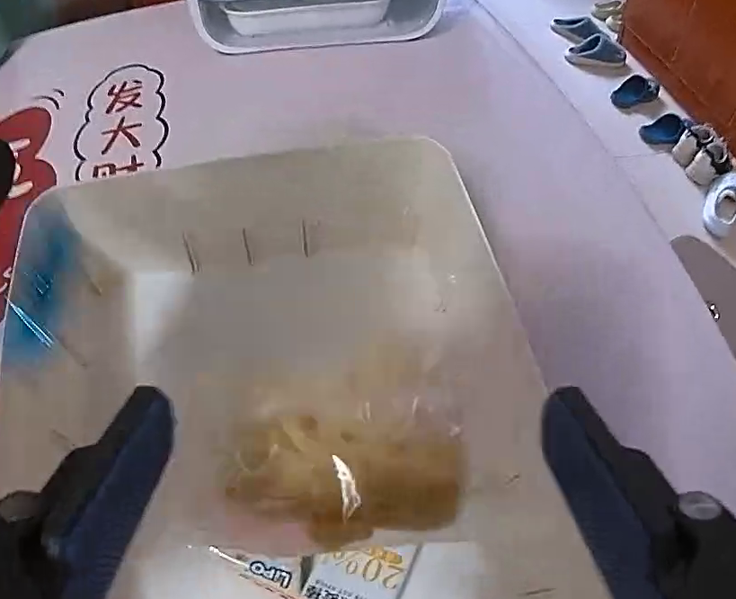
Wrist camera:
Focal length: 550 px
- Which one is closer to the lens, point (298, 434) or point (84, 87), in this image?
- point (298, 434)
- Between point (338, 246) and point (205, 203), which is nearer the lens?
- point (205, 203)
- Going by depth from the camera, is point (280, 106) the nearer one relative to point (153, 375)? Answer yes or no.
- no
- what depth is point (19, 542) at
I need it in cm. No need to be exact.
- 7 cm
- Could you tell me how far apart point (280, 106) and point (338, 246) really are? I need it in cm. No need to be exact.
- 17 cm
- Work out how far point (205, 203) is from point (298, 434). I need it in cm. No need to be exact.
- 14 cm
